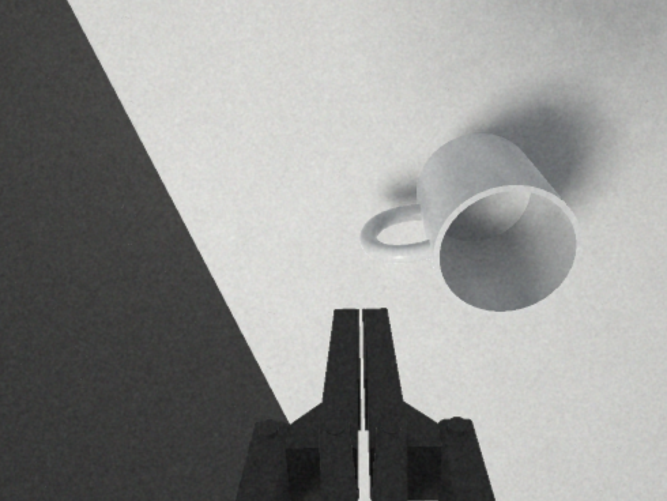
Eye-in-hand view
How far back from the lens is the mug located at [490, 236]? (in cm) Answer: 37cm
Straight-line distance, pixel [361, 81] to pixel [176, 237]? (in cm) Answer: 105cm
Is it the case that pixel [150, 396] lies farther from the camera than pixel [361, 81]? Answer: yes
Pixel [33, 240]: less than 200cm from camera? Answer: yes
depth from camera for pixel [75, 479]
(in cm) Answer: 168cm
